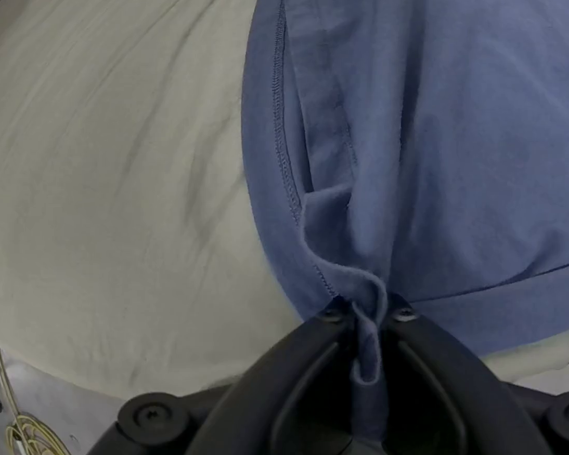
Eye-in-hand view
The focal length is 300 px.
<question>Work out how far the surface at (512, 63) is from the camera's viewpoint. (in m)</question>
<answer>Roughly 0.119 meters from the viewpoint.</answer>
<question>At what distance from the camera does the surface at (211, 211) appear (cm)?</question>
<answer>Close to 11.8 centimeters.</answer>
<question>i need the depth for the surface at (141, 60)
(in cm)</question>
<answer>Roughly 14.0 centimeters.</answer>
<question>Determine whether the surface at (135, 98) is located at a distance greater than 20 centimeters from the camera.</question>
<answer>No</answer>
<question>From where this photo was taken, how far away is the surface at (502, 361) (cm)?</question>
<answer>Roughly 9.7 centimeters.</answer>
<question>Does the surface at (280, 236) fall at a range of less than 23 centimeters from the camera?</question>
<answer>Yes</answer>
